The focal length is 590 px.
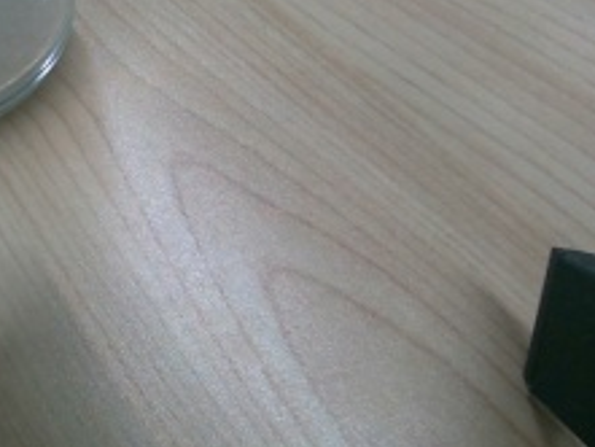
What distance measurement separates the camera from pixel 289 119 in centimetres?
14.1

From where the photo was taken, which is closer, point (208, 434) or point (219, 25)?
point (208, 434)

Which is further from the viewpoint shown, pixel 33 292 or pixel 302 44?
pixel 302 44

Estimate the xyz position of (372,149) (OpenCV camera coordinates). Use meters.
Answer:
(0.017, -0.017, 0.140)

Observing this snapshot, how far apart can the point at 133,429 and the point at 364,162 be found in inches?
3.01

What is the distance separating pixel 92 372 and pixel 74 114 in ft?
0.204

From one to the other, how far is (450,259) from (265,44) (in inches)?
2.76

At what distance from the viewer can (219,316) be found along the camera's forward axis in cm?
11.5

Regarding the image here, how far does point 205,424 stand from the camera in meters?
0.104

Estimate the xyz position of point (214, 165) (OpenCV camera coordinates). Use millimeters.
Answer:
(-19, -13, 131)

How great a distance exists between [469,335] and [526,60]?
78 millimetres

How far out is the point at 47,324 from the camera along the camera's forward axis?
4.24 inches

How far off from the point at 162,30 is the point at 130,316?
77 mm

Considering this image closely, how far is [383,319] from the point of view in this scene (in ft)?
0.394

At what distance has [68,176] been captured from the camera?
124 millimetres

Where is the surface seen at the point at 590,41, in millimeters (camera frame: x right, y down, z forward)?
(74, -47, 167)

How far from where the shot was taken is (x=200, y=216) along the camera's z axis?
0.408ft

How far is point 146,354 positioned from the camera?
0.108 m

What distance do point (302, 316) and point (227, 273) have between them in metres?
0.017

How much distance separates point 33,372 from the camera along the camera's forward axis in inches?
4.05
